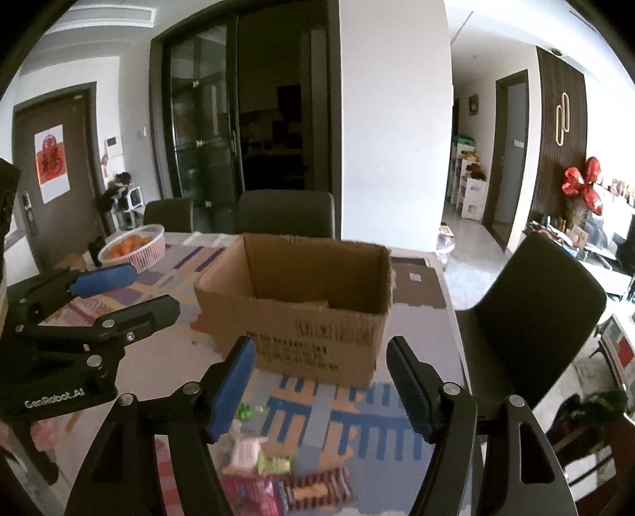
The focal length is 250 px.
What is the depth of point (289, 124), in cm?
143.6
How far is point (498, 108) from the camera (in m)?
2.007
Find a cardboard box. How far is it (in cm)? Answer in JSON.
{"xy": [270, 287], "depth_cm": 43.2}
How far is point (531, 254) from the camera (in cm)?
51.0
